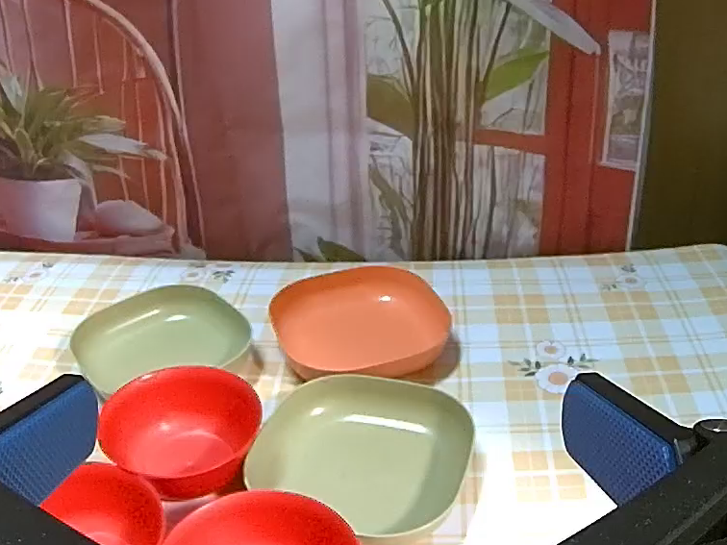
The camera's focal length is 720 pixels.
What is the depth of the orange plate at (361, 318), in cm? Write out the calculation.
True size: about 15.6 cm
Opposite edges: (270, 323), (452, 321)
Size in pixels = sqrt((452 - 270)^2 + (323 - 321)^2) = 182 px
Depth = focal length * true size / size in pixels = 720 * 15.6 / 182 = 61.7 cm
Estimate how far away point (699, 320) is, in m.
0.60
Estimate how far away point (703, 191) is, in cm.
76.9
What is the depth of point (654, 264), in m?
0.69
